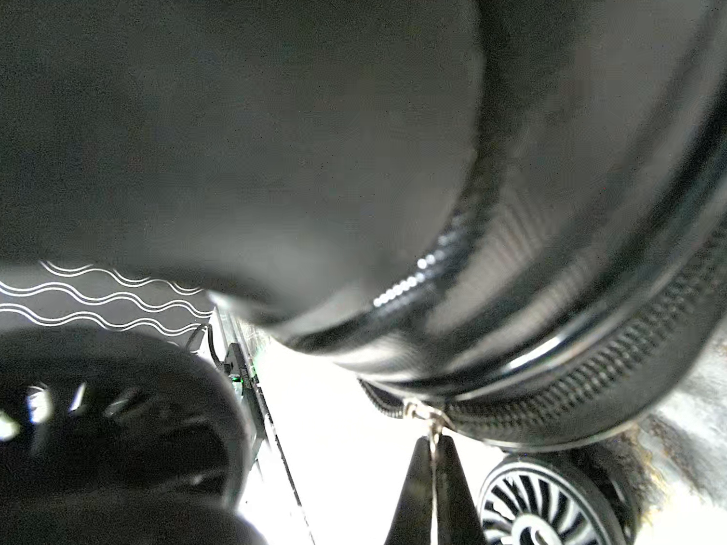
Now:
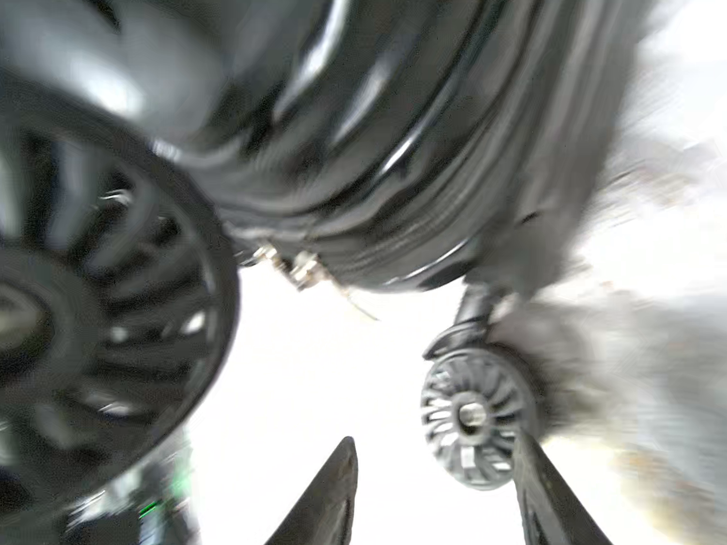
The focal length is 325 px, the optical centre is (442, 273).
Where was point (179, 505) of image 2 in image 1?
[255, 384]
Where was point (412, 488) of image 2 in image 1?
hidden
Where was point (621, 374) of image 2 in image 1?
[706, 452]
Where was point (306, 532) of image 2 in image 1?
on the gripper
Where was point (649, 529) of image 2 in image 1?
out of view
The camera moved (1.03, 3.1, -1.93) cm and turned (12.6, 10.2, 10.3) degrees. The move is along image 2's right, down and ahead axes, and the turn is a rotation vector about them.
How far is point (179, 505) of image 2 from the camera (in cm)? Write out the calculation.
In image 1: (255, 384)
Lens distortion: small, but non-square pixels can throw off triangulation
Depth ≈ 35.4 cm
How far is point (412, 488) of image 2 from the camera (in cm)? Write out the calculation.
In image 1: hidden, so can't triangulate
Depth ≈ 19.1 cm
